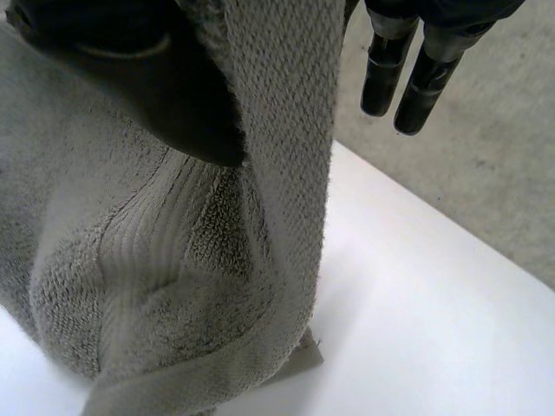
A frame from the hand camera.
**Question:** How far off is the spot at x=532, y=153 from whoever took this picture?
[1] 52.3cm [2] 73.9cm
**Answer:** [1]

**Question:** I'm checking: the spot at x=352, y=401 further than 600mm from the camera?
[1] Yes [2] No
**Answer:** [2]

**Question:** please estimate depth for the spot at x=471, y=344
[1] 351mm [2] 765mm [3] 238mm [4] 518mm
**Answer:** [1]

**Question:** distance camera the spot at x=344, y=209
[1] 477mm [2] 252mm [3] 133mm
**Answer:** [1]

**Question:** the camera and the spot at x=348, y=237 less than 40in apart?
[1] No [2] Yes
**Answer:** [2]

